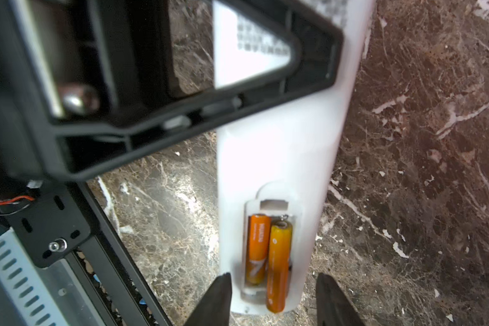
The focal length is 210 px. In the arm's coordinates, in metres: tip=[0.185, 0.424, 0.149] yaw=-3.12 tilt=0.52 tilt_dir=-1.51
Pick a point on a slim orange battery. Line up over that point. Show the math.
Slim orange battery: at (279, 250)
Where the gripper would land: (269, 279)
Gap right in the image ≈ 0.004 m
Gap up in the image ≈ 0.014 m
Image right, in the arm's axes = (cos(yaw), sin(yaw)) = (cos(-3.12), sin(-3.12)) = (-1.000, -0.022)
Image up, in the arm's axes = (-sin(yaw), cos(yaw)) = (0.022, -1.000)
Move = gap right × image right + gap up × image up = 0.004 × (-1.000, -0.022) + 0.014 × (0.022, -1.000) = (-0.004, -0.014) m
Target = tip + move = (0.185, 0.424) + (-0.004, -0.014) = (0.181, 0.410) m
Length of the move = √((-0.004)² + (-0.014)²) = 0.015 m
Lined up to begin with (within 0.02 m)? 0.015 < 0.02, so yes
